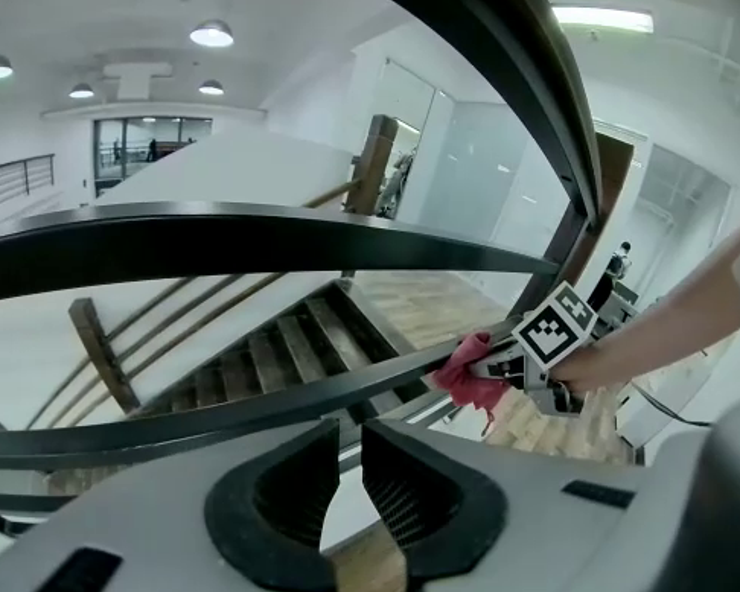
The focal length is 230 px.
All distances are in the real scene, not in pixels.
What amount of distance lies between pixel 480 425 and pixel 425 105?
3783 mm

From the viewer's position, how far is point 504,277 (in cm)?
274.0

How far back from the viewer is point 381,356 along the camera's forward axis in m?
1.503

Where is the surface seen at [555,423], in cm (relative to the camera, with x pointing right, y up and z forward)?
(123.8, -82.7, 118.1)

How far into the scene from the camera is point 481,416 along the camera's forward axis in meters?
0.964

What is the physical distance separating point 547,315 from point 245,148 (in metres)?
1.655

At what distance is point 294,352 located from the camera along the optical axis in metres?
1.536

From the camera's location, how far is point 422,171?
129.64 inches

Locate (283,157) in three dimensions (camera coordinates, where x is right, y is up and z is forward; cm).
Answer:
(-55.5, 92.3, 134.4)

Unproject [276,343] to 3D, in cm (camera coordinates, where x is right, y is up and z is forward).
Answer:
(-75.8, -38.1, 175.8)

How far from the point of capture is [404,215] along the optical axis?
3586 millimetres

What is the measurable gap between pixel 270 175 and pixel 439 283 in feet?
6.907

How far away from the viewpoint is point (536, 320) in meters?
0.262

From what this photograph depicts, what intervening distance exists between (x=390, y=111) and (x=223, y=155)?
246.4cm

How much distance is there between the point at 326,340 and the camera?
1571 mm

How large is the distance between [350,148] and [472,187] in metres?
1.735

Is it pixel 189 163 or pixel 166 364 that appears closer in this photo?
pixel 189 163

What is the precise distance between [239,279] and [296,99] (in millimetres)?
3842

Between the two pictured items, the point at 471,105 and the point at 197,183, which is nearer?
the point at 197,183

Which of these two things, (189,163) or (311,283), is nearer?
(189,163)

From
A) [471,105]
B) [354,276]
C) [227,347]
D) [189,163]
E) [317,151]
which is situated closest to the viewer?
[189,163]

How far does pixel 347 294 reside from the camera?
5.876ft

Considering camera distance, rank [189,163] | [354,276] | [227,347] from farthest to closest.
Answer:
[354,276]
[227,347]
[189,163]
